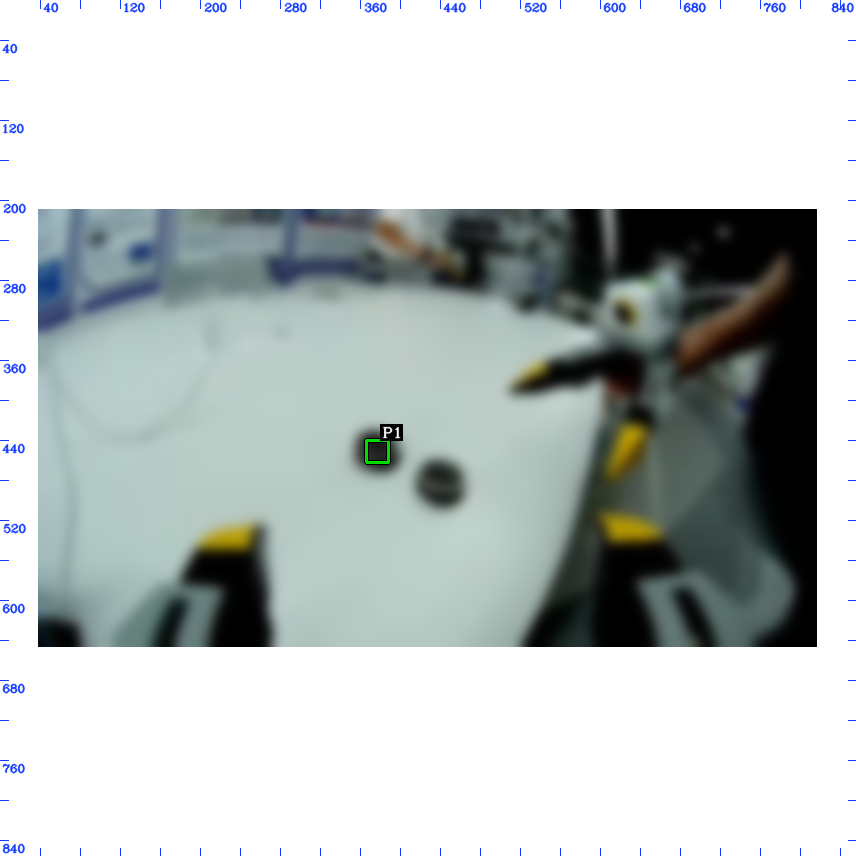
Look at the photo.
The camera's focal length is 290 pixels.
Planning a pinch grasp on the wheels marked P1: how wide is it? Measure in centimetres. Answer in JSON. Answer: {"result_cm": 4.2}
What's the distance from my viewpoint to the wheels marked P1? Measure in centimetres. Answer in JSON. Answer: {"result_cm": 25.9}
